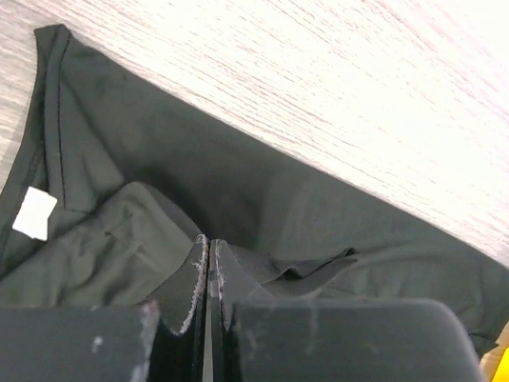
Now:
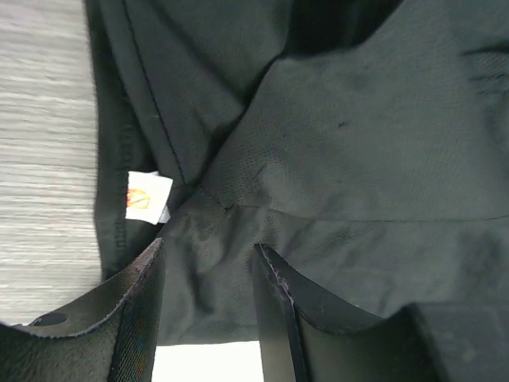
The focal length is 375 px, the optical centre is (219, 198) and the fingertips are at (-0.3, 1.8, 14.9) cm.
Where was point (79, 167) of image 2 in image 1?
out of view
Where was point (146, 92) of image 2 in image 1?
[56, 140]
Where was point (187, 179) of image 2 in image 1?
[69, 205]
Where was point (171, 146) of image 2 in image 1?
[62, 177]
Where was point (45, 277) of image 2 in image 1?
out of view
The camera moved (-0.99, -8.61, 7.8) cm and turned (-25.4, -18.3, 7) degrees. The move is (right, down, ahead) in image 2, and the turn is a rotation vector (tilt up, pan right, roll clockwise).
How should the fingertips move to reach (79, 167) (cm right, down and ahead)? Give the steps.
Same point in image 1: out of view, so can't triangulate
Depth by eye ~ 15.4 cm
Right of the camera = (x - centre x) * depth / focal length = (79 - 219) * 15.4 / 375 = -5.7 cm
Down from the camera = (y - centre y) * depth / focal length = (167 - 198) * 15.4 / 375 = -1.3 cm
From the fingertips = (right, down, depth) - fingertips = (-5.7, -1.3, 15.4) - (-0.3, 1.8, 14.9) = (-5.4, -3.1, 0.5) cm
If I closed now, would that point be between the fingertips? no
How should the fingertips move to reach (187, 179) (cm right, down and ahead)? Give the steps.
Same point in image 1: (69, 205)
Lens distortion: small
With the camera's turn undone = (69, 205) rotated by (25.4, 18.3, -7) degrees = (182, 46)
Parallax in y = 46 - 179 = -133 px
Pixels from centre = 46 - 198 = -152 px
Depth = (focal length * move down - pixels from centre * move ahead) / parallax = (375 * (-8.61) - (-152) * 7.8) / (-133) = (-3228.75 - (-1185.6)) / (-133) = -2043.15 / (-133) = 15.4 cm
Right of the camera = (x - centre x) * depth / focal length = (187 - 219) * 15.4 / 375 = -1.3 cm
Down from the camera = (y - centre y) * depth / focal length = (179 - 198) * 15.4 / 375 = -0.8 cm
From the fingertips = (right, down, depth) - fingertips = (-1.3, -0.8, 15.4) - (-0.3, 1.8, 14.9) = (-1.0, -2.6, 0.5) cm
If I closed now, would that point be between the fingertips? no
